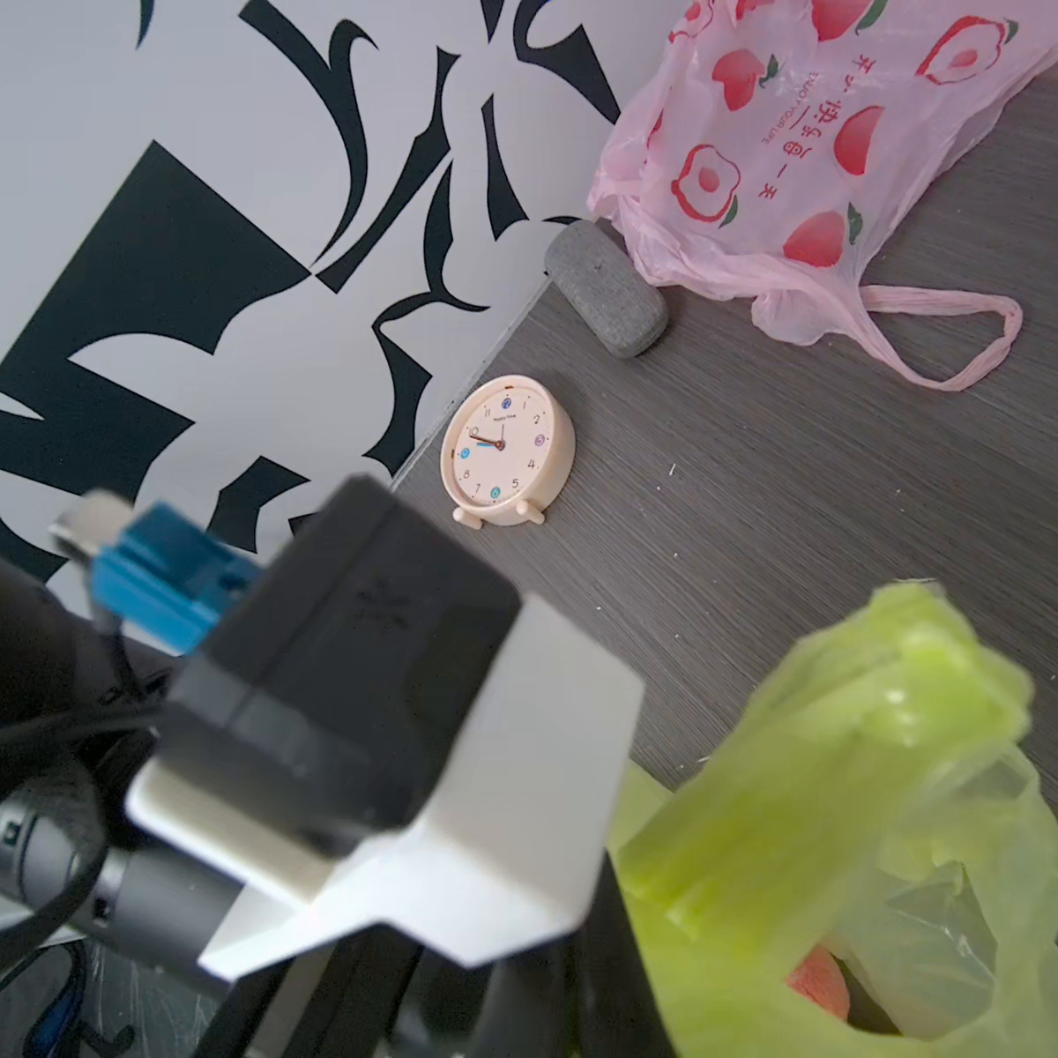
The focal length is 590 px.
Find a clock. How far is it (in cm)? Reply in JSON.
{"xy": [506, 460], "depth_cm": 51.7}
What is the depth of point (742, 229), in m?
0.478
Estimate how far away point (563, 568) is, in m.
0.493
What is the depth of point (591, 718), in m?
0.072
